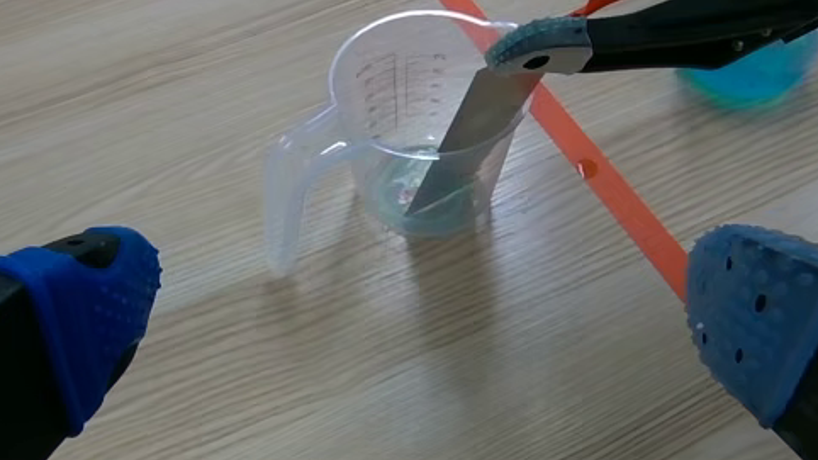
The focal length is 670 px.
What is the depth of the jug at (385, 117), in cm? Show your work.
Actual size: about 11.0 cm
Edges: (364, 28), (413, 236)
Size in pixels = sqrt((413 - 364)^2 + (236 - 28)^2) = 214 px
Depth = focal length * actual size / size in pixels = 670 * 11.0 / 214 = 34.4 cm
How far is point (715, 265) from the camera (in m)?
0.102
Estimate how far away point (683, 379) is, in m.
0.313
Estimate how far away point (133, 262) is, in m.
0.105
